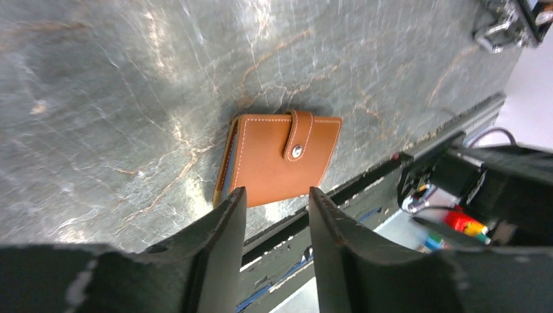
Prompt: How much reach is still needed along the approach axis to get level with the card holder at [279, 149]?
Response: For the fingertips to be even with the card holder at [279, 149], the arm must advance 5.5 cm.

